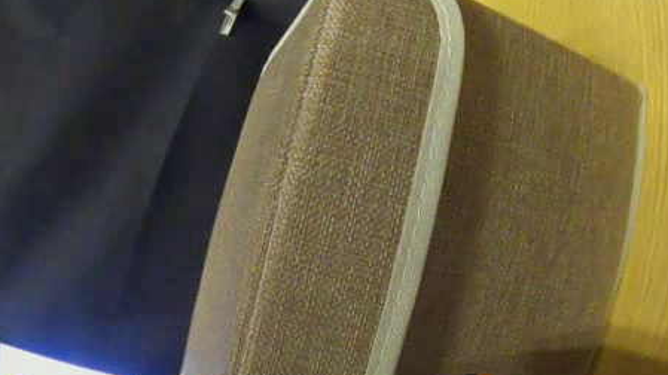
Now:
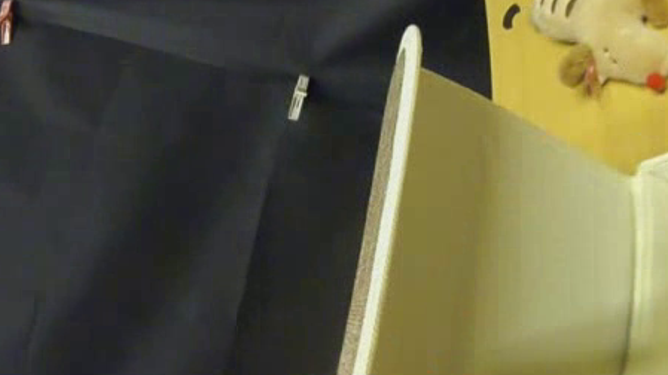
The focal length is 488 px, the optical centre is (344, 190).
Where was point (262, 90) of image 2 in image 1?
[202, 8]
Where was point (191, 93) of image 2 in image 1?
[141, 10]
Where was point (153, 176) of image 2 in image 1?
[100, 78]
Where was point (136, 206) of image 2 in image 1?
[82, 102]
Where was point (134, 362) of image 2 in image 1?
[64, 227]
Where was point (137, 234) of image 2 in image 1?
[80, 125]
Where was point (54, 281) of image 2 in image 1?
[13, 160]
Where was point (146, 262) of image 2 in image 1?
[84, 147]
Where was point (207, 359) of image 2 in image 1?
[119, 230]
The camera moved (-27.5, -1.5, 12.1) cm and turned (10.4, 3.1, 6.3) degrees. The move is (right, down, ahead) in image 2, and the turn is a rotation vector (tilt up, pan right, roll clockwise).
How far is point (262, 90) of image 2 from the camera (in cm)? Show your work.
In image 1: (202, 8)
Lens distortion: too large to triangulate
Depth by eye: about 100.4 cm
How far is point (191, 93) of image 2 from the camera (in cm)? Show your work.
In image 1: (141, 10)
Lens distortion: too large to triangulate
Depth by eye: about 95.2 cm
